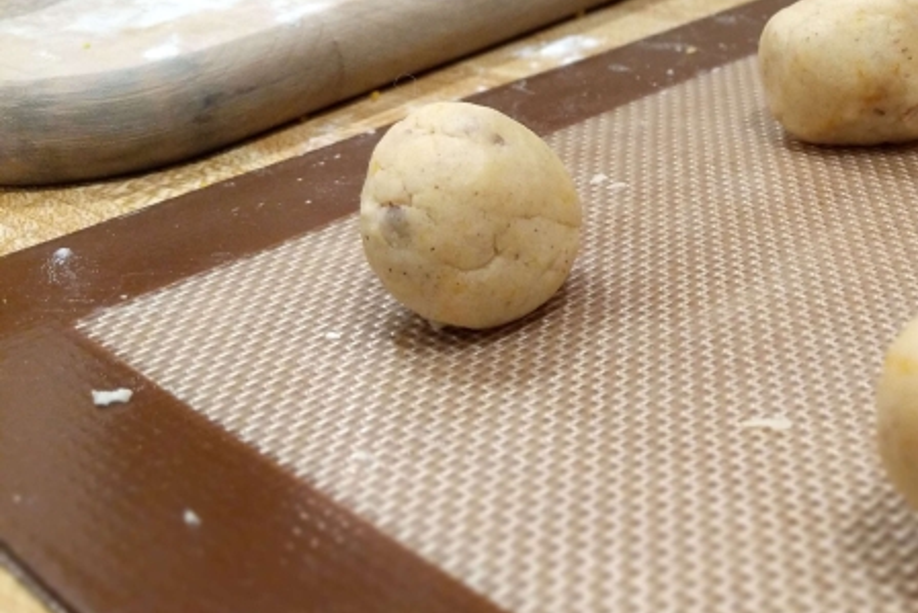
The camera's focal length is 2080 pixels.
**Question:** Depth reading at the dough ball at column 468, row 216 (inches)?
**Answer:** From where the picture was taken, the dough ball at column 468, row 216 is about 14.5 in away.

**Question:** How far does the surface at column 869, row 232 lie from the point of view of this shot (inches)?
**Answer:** Along the camera's viewing axis, the surface at column 869, row 232 is 15.5 in out.

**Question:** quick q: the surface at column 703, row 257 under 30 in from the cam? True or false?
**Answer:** True

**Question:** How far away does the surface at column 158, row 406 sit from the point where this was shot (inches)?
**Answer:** Relative to the camera, the surface at column 158, row 406 sits at a depth of 13.8 in.

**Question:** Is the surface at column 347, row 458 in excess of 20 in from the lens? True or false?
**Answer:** False

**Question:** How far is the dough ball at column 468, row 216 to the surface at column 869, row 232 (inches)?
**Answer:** The actual distance between the dough ball at column 468, row 216 and the surface at column 869, row 232 is close to 3.1 in.

